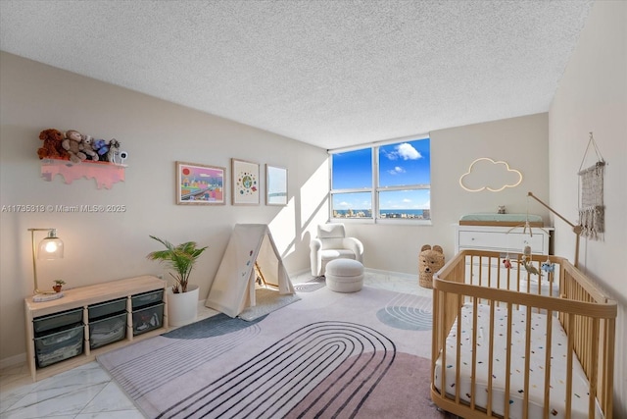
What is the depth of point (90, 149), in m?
2.449
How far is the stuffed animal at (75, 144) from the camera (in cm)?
235.0
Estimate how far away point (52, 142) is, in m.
2.232
